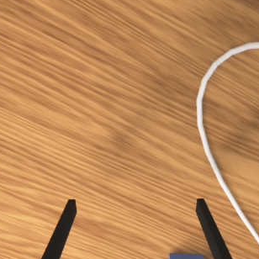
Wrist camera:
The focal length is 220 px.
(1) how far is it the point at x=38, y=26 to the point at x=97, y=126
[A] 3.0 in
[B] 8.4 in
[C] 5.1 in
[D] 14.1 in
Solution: [A] 3.0 in
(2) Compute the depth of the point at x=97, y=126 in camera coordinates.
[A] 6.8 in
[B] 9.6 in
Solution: [A] 6.8 in
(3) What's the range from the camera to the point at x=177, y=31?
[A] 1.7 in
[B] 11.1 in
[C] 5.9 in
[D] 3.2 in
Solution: [C] 5.9 in
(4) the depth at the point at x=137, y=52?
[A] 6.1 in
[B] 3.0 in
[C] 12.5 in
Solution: [A] 6.1 in
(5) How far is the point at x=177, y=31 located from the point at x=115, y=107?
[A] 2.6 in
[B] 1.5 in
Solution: [A] 2.6 in
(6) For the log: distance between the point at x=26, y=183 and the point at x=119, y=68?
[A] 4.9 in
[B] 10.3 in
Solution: [A] 4.9 in
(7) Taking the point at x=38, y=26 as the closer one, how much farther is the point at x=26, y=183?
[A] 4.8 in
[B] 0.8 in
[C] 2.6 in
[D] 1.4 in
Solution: [D] 1.4 in
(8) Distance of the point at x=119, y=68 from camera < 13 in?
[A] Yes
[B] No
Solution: [A] Yes
